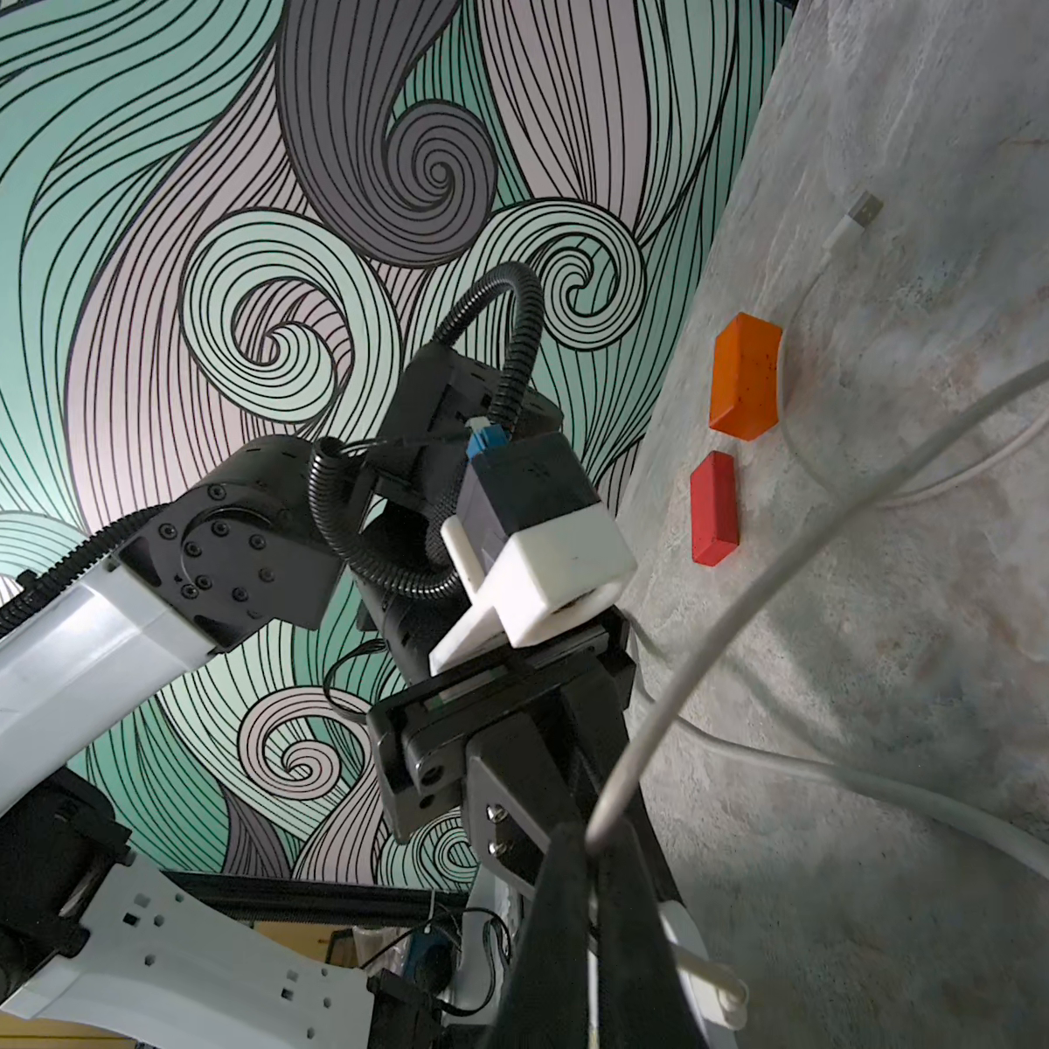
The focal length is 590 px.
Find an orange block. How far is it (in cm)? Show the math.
Location: (746, 347)
Edge pixels: (712, 374), (776, 378)
Size in the image = √((776 − 712)² + (378 − 374)²) = 64 px
Real size ≈ 3.4 cm
Distance from the camera = focal length × real size ÷ size in the image = 590 × 3.4 ÷ 64 = 31.3 cm
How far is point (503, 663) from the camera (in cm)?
22.2
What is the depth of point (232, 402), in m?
0.540
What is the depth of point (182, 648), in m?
0.253
